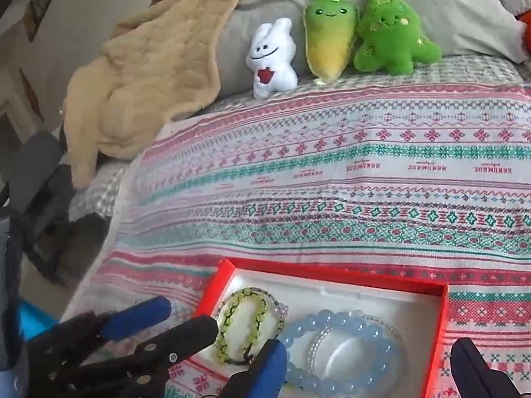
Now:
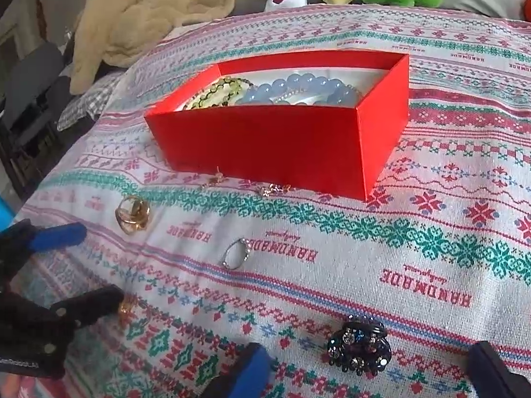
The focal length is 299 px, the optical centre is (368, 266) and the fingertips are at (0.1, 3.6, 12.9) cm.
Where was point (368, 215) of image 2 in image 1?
out of view
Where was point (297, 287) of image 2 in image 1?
out of view
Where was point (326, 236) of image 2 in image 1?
out of view
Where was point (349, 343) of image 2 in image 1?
out of view
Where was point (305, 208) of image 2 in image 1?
out of view
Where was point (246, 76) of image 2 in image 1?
[265, 283]
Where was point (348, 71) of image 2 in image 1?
[380, 300]
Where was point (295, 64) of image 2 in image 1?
[319, 276]
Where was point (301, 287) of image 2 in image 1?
out of view
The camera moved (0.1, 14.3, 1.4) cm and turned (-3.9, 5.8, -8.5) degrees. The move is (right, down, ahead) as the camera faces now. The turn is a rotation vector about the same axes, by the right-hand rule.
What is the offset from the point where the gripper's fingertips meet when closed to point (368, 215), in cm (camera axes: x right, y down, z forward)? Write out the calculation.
Match in image 1: out of view, so can't triangulate
Depth by eye ≈ 15.3 cm
Right of the camera = (x − centre x) × depth ÷ focal length = (368 − 368) × 15.3 ÷ 299 = 0.0 cm
Down from the camera = (y − centre y) × depth ÷ focal length = (215 − 266) × 15.3 ÷ 299 = -2.6 cm
From the fingertips = (right, down, depth) − fingertips = (0.0, -2.6, 15.3) − (0.1, 3.6, 12.9) = (-0.1, -6.2, 2.4) cm
Between the fingers? no
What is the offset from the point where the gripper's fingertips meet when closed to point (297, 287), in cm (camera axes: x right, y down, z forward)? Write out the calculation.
Match in image 1: out of view, so can't triangulate
Depth by eye ≈ 13.0 cm
Right of the camera = (x − centre x) × depth ÷ focal length = (297 − 368) × 13.0 ÷ 299 = -3.1 cm
Down from the camera = (y − centre y) × depth ÷ focal length = (287 − 266) × 13.0 ÷ 299 = 0.9 cm
From the fingertips = (right, down, depth) − fingertips = (-3.1, 0.9, 13.0) − (0.1, 3.6, 12.9) = (-3.2, -2.7, 0.1) cm
Between the fingers? no
